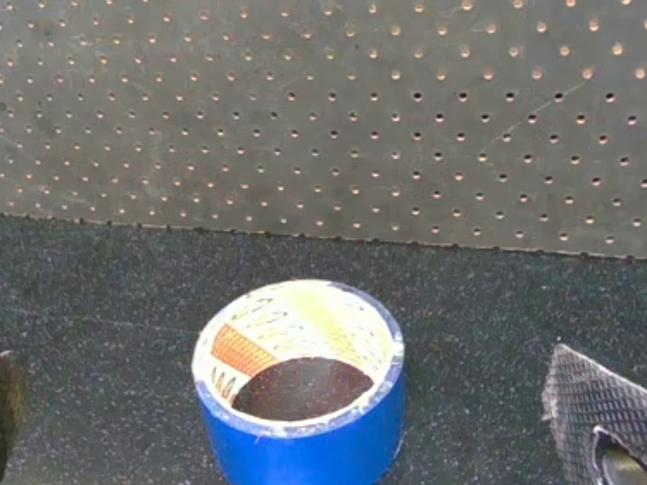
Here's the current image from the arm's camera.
How far left/right must the TCP travel to sit in line with the pegboard at (339,59)? Answer in a sentence. The left-right offset of the pegboard at (339,59) with respect to the end effector is 0.6 inches right.
gripper pushed 2.1 inches where it points... still short of the tape roll at (302,387)? (Y/N) Y
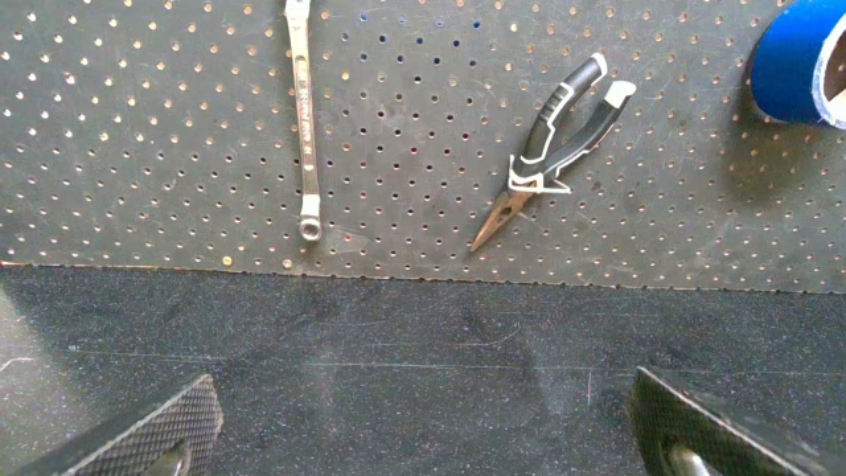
How far left/right must the TCP travel to sit in line with the wrench at (302,120)? Answer in a sentence. The left-right offset of the wrench at (302,120) with respect to the end effector is 3.6 inches left.
gripper pushed 5 inches where it points... still short of the blue tape roll at (793,66)? (Y/N) Y
